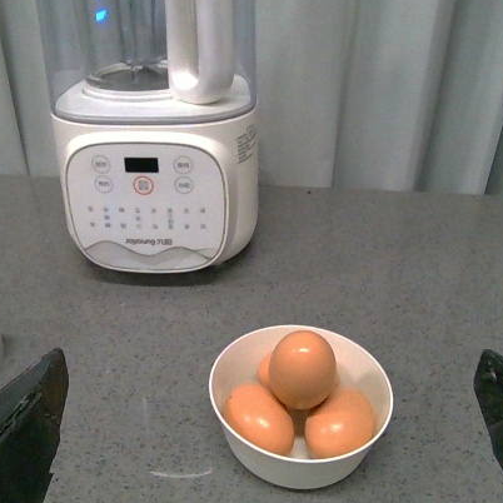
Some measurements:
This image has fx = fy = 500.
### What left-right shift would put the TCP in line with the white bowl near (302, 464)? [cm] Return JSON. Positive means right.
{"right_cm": 3.8}

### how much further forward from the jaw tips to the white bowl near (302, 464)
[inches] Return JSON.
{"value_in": 4.2}

